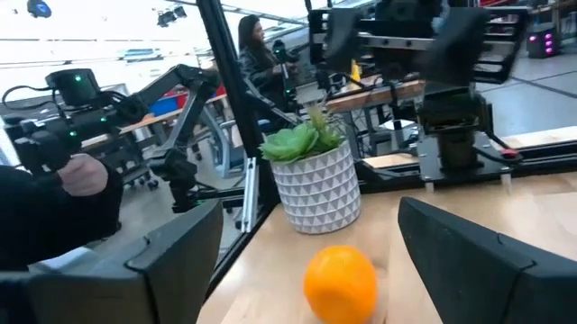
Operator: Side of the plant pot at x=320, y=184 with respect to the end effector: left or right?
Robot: right
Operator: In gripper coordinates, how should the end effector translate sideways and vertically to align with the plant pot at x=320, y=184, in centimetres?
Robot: right: 3.7 cm and down: 12.7 cm
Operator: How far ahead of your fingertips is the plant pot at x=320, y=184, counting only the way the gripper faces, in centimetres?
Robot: about 29.1 cm
